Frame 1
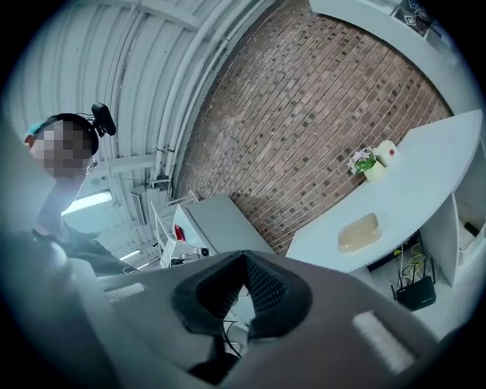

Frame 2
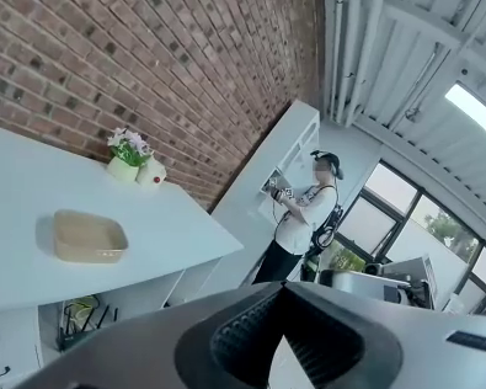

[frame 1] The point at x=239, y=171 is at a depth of 1133 mm.
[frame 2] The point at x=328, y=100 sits 2156 mm from the camera.
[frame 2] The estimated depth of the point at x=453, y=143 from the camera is 1300 mm.
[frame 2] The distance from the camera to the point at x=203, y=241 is 758 mm.
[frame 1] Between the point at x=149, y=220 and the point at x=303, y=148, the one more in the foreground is the point at x=303, y=148.
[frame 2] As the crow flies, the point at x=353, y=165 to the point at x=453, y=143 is 1403 mm.
